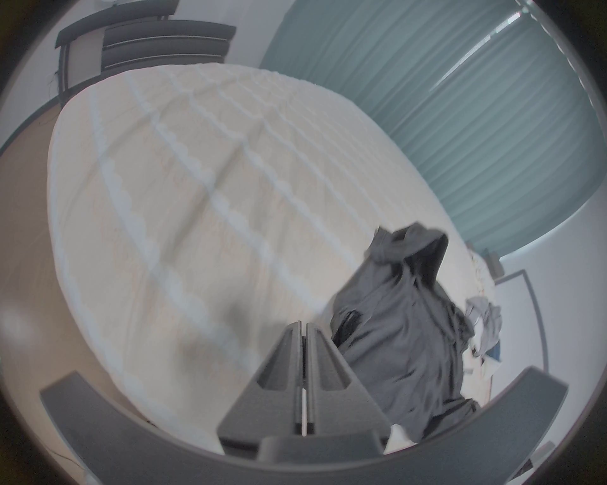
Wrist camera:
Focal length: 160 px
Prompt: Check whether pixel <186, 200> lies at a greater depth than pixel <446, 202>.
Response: No.

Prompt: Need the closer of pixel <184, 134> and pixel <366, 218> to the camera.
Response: Pixel <184, 134>.

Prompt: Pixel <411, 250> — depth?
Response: 194 mm.

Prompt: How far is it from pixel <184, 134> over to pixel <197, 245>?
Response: 148 mm.

